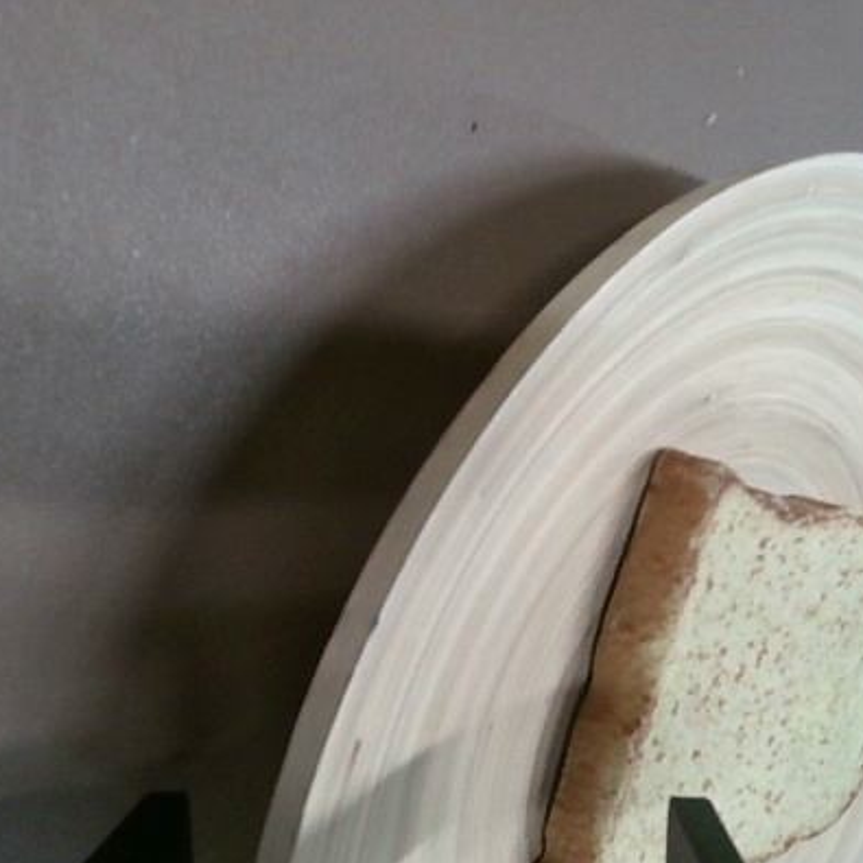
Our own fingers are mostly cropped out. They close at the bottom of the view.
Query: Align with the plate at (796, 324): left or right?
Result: Should be right.
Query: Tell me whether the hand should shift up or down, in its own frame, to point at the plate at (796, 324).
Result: Shift up.
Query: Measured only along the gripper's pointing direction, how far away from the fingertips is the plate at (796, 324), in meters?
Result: 0.049 m or so.
